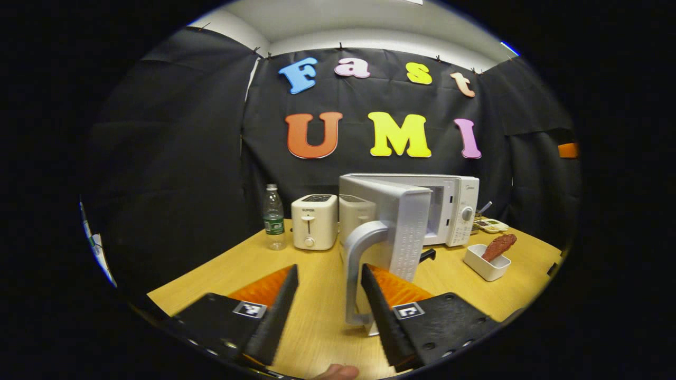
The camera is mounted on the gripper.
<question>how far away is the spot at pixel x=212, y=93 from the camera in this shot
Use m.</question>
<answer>0.524 meters</answer>
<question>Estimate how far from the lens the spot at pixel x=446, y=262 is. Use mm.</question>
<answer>325 millimeters</answer>
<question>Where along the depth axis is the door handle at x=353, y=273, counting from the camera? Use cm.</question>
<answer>13.2 centimeters</answer>
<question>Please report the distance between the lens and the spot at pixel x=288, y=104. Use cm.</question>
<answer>78.9 centimeters</answer>
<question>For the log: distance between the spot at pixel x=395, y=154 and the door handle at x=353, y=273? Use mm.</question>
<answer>781 millimeters</answer>
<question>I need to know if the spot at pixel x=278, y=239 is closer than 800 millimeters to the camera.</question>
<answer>yes</answer>
